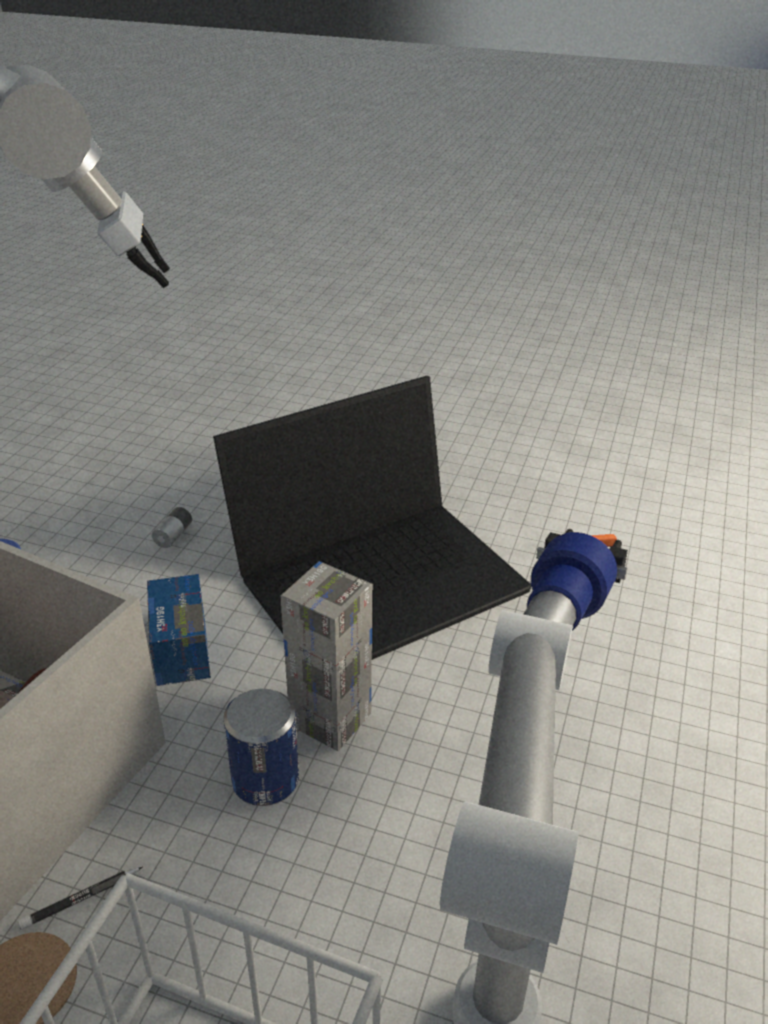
### I need to know which is nearer the camera, the pen at (73, 899) or the box at (177, 630).
The closer one is the pen.

### Tell me the distance from the viewpoint to point (212, 491). Report lengths in metres.
It's roughly 1.48m from the lens.

### I'm trying to tell which is farther from the camera, the battery at (172, 527) or point (4, 618).
The battery at (172, 527) is the farther one.

